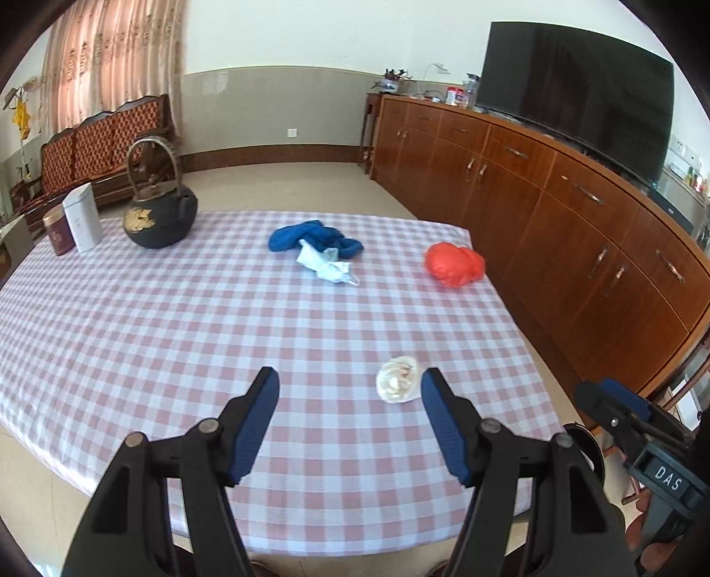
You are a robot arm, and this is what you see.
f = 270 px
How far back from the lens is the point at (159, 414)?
0.195 meters
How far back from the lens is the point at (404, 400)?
0.241 meters
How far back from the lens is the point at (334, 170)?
2.244 meters
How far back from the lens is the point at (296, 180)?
1.962 meters
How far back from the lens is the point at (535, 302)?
0.894 meters
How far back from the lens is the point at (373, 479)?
0.185 meters
